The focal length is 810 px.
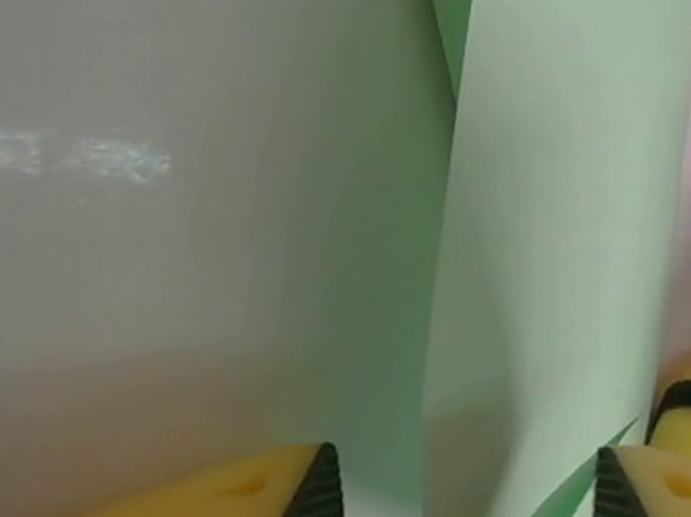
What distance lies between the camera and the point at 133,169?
0.083 m

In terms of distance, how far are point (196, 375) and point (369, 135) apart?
0.117 feet

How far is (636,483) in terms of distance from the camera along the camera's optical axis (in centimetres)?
7.7

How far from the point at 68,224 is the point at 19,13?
2.0 cm

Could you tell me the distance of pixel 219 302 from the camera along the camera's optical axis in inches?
3.66

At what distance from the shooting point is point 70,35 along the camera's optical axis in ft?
0.253

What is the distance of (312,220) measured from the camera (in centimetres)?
9.9

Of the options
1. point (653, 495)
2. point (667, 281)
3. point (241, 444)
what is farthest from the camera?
point (667, 281)

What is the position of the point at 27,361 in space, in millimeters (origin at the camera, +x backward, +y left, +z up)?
(-81, 29, -9)

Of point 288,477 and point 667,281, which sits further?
point 667,281

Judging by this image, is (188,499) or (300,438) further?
(300,438)

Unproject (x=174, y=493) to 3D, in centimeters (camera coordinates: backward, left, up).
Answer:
(-8.3, 1.6, -2.3)

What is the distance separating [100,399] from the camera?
8.6cm

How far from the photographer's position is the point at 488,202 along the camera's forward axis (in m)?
0.099

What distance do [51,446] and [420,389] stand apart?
0.051 meters

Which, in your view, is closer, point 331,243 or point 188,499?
point 188,499

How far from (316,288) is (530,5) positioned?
4.9cm

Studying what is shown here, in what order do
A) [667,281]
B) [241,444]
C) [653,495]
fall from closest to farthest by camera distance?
[653,495], [241,444], [667,281]

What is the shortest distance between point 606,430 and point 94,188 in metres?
0.098

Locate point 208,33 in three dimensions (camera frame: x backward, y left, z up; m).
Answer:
(-0.086, 0.014, 0.024)

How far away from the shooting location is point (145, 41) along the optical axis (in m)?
0.082

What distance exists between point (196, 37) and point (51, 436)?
0.138ft

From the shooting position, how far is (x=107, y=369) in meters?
0.086
